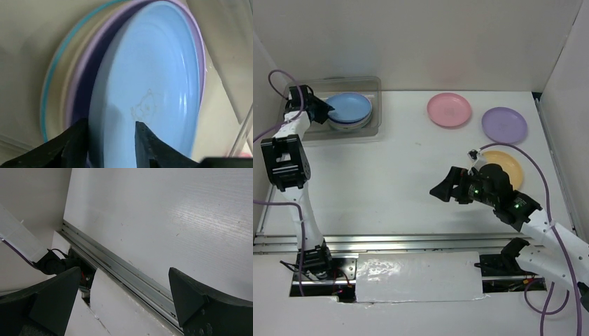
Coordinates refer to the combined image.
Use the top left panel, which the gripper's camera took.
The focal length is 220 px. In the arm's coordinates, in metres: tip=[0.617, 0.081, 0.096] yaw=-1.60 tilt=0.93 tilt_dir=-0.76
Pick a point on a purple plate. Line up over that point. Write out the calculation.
Purple plate: at (81, 94)
Going straight down, the gripper lands at: (106, 123)
Error right in the image: about -0.018 m
Error up in the image: about 0.022 m
Image right, in the arm's axes = (cos(yaw), sin(yaw)) = (cos(-1.60), sin(-1.60)) = (-0.029, -1.000)
Image up, in the arm's axes = (-sin(yaw), cos(yaw)) = (1.000, -0.029)
Move = error right * image right + error up * image up = -0.018 * (-0.029, -1.000) + 0.022 * (1.000, -0.029) = (0.023, 0.017) m
Goal = tip + move = (0.617, 0.081) + (0.023, 0.017) = (0.640, 0.098) m
Distance to move = sqrt(0.023^2 + 0.017^2) = 0.029 m
Lined up before the move (within 0.02 m)? 0.029 >= 0.02, so no
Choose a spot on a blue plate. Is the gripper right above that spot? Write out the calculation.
Blue plate: at (153, 94)
Going straight down, the gripper lands at: (106, 123)
Error right in the image: about 0.068 m
Error up in the image: about 0.009 m
Image right, in the arm's axes = (cos(yaw), sin(yaw)) = (cos(-1.60), sin(-1.60)) = (-0.029, -1.000)
Image up, in the arm's axes = (-sin(yaw), cos(yaw)) = (1.000, -0.029)
Move = error right * image right + error up * image up = 0.068 * (-0.029, -1.000) + 0.009 * (1.000, -0.029) = (0.007, -0.068) m
Goal = tip + move = (0.617, 0.081) + (0.007, -0.068) = (0.624, 0.013) m
Distance to move = sqrt(0.007^2 + (-0.068)^2) = 0.068 m
Lined up (within 0.02 m)? 0.068 >= 0.02, so no
